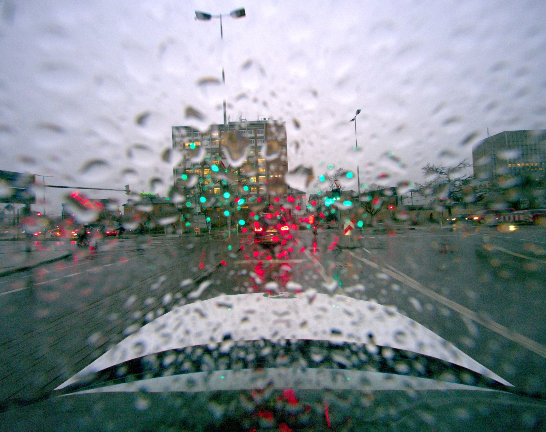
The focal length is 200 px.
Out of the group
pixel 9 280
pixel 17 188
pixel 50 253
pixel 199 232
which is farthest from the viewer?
pixel 199 232

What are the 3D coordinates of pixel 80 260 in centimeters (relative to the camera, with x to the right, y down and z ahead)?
(-1840, 423, 1918)

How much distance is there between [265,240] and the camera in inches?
383

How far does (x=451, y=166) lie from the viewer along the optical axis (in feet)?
144

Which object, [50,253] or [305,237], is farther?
[50,253]

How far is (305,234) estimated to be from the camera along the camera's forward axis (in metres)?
10.6

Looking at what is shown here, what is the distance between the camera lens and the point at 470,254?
24.4 ft

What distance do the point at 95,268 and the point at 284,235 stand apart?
24.2ft

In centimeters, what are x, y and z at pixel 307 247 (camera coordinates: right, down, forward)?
(154, 164, 1040)

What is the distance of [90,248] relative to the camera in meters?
18.5

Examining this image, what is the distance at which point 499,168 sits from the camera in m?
20.1

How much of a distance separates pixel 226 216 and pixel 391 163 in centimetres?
5763

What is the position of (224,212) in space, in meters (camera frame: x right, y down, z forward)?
(-16.27, -0.62, 63.38)

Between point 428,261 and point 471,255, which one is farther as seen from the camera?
point 471,255

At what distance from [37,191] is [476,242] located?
29912mm

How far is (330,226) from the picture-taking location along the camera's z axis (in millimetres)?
10428

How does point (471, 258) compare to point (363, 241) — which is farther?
point (363, 241)

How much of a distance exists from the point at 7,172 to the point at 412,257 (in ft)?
86.8

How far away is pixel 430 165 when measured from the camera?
140ft

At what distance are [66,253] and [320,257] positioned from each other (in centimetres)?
1578

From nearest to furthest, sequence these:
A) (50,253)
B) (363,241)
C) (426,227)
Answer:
(363,241) < (50,253) < (426,227)

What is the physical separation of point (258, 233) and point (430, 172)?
172ft

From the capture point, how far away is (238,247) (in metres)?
10.4
